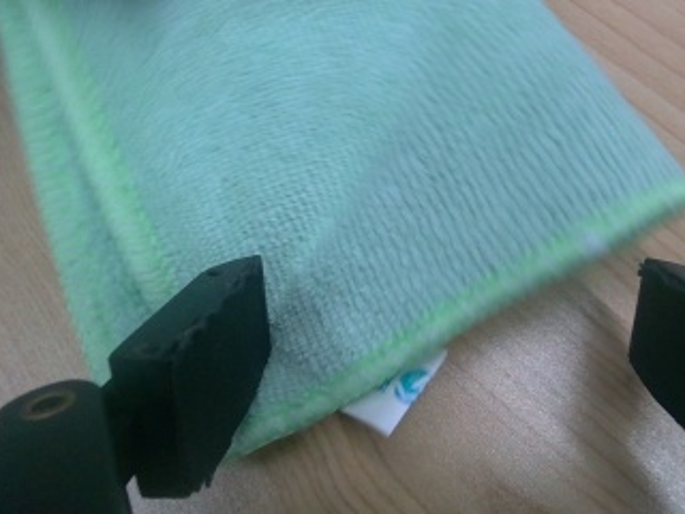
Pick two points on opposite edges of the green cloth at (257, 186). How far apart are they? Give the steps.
Real size ≈ 13.6 cm
Edge pixels: (53, 245), (611, 86)
Apparent size = √((611 - 53)² + (245 - 86)²) = 580 px
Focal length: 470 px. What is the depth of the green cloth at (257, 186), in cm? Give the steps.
Distance from the camera = focal length × real size / apparent size = 470 × 13.6 / 580 = 11.0 cm
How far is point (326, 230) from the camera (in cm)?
9.8
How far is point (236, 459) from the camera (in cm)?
9.4
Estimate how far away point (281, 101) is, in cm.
11.2
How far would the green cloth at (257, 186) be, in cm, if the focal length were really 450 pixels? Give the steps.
Distance from the camera = focal length × real size / apparent size = 450 × 13.6 / 580 = 10.6 cm
